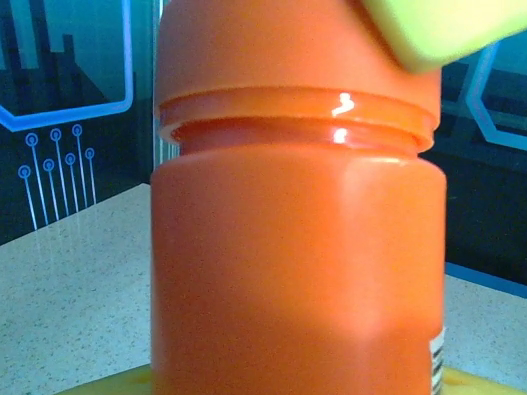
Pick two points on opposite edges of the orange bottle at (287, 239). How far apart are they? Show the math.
Physical size ≈ 4.3 cm
Opposite edges: (153, 239), (443, 241)
Size in pixels = √((443 - 153)² + (241 - 239)²) = 290 px
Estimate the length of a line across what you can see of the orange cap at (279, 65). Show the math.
Physical size ≈ 3.5 cm
Opposite edges: (158, 63), (401, 68)
Size in pixels = √((401 - 158)² + (68 - 63)²) = 243 px
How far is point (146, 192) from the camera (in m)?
0.708
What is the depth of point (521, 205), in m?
0.585
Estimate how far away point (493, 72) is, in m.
0.531
